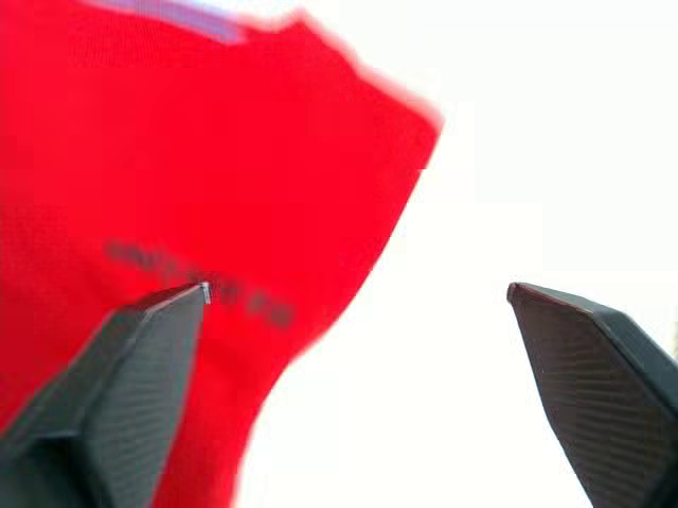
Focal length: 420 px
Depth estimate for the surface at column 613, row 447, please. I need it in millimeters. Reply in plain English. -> Measured from the camera, the surface at column 613, row 447 is 65 mm away.
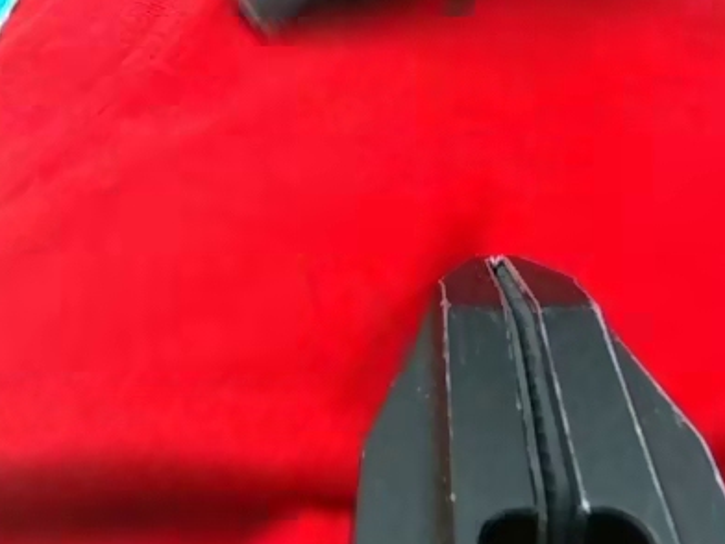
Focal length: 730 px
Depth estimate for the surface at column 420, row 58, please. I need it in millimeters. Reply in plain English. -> Measured from the camera, the surface at column 420, row 58 is 122 mm away.
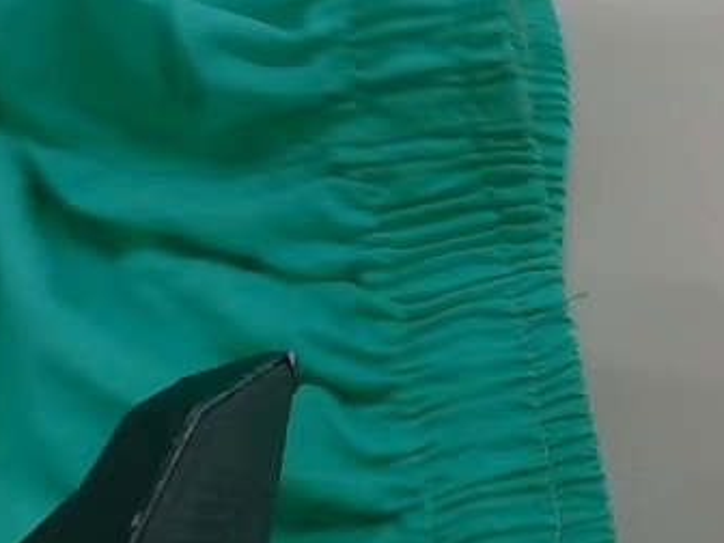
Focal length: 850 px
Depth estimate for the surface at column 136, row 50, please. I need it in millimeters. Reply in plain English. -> Measured from the camera, the surface at column 136, row 50 is 134 mm away.
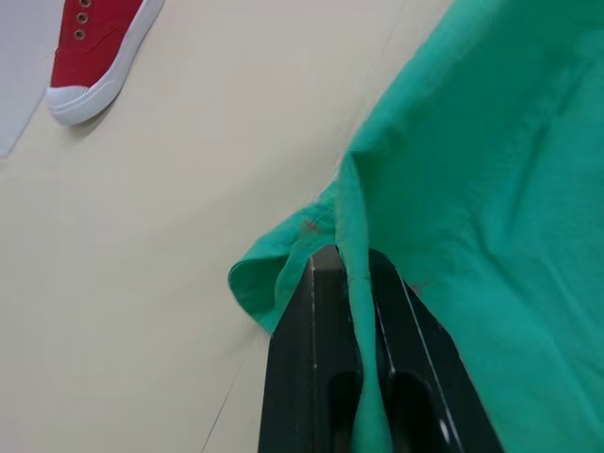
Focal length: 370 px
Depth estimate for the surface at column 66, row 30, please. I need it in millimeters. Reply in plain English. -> Measured from the camera, the surface at column 66, row 30 is 262 mm away.
